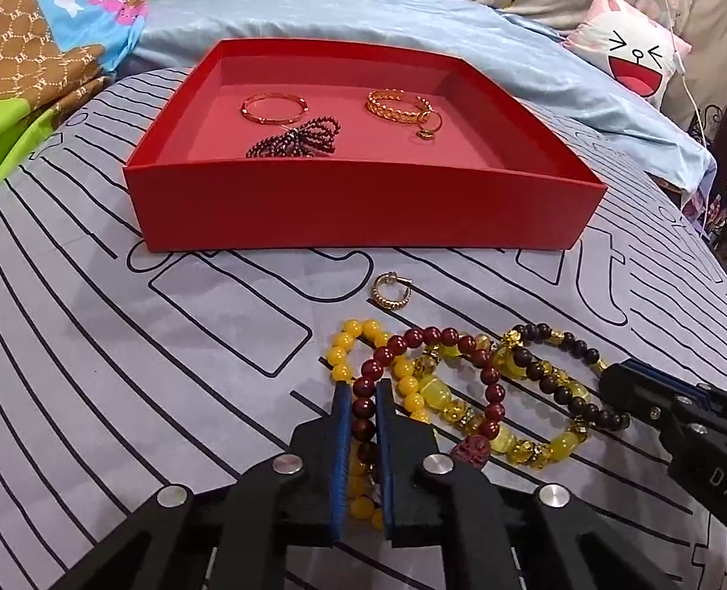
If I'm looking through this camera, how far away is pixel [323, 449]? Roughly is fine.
83 millimetres
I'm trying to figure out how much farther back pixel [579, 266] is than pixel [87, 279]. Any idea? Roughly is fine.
60 millimetres
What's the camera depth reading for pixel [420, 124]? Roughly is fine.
294 millimetres
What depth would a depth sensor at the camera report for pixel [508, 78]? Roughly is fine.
464 millimetres
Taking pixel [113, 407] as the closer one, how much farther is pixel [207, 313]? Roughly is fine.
34 millimetres
